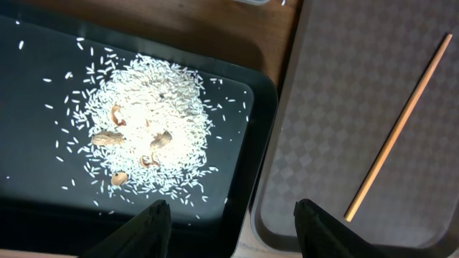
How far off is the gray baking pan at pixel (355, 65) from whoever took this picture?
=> 24.7 cm
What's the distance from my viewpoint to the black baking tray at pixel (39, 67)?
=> 19.7 cm
